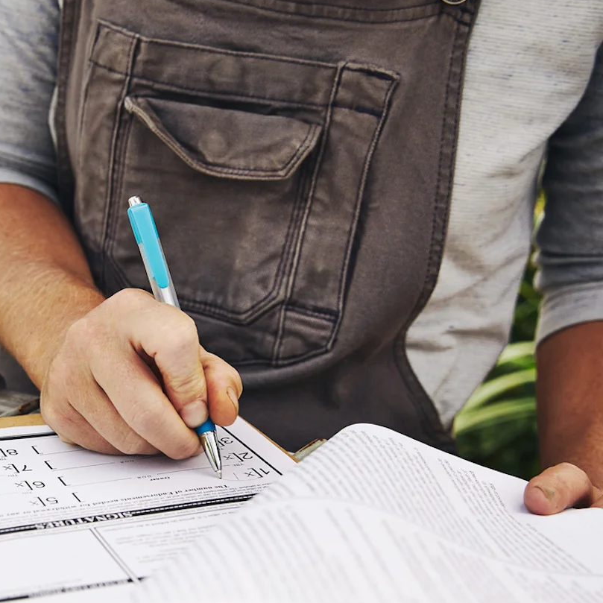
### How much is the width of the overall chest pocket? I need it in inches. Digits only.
7.5

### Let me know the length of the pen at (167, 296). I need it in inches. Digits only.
5.3

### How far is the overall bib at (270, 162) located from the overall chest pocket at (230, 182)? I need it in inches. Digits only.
1.1

